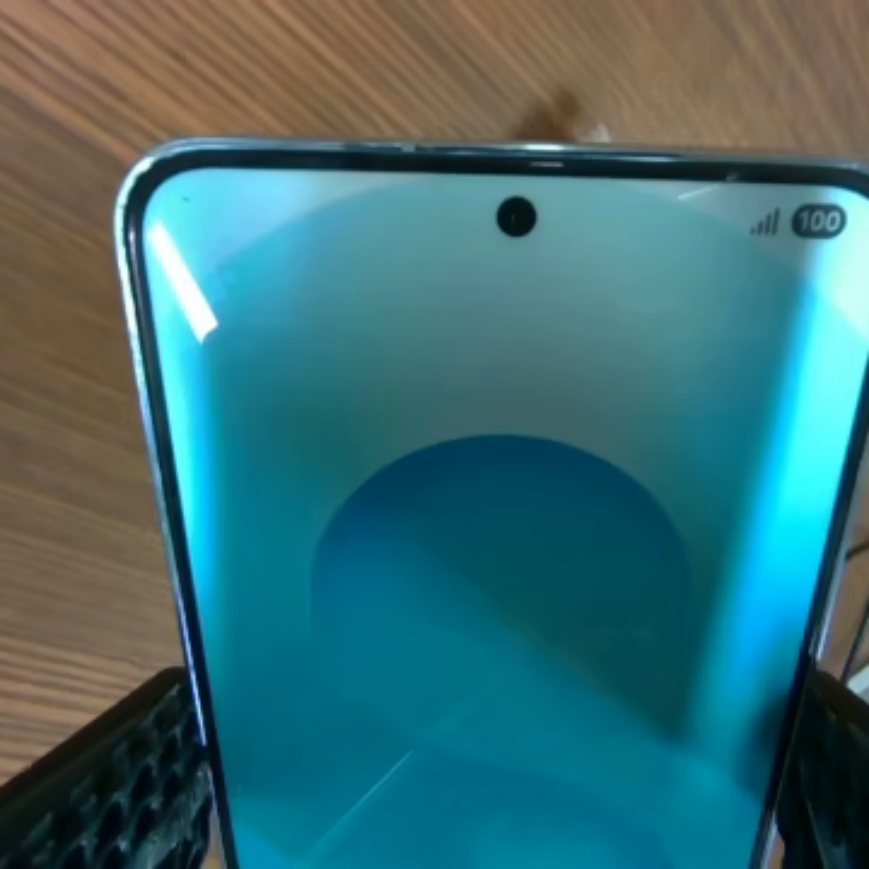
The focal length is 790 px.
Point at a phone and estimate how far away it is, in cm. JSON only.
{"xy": [512, 353], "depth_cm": 7.0}
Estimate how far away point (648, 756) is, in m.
0.086
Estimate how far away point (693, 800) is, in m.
0.088
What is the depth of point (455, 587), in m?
0.080
